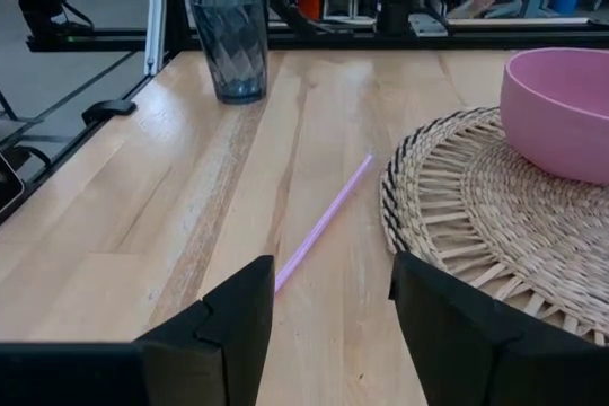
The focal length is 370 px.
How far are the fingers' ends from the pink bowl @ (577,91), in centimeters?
36.9
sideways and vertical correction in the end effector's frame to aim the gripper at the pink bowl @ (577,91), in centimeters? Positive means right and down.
(25.7, -3.6)
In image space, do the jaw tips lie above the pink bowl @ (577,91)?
No.
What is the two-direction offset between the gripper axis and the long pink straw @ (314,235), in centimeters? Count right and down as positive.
(0.3, 6.1)
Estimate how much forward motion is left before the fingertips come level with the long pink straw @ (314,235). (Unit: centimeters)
15.2
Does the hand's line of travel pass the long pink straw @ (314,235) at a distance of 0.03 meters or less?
No.
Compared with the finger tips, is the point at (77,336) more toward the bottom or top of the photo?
Bottom.
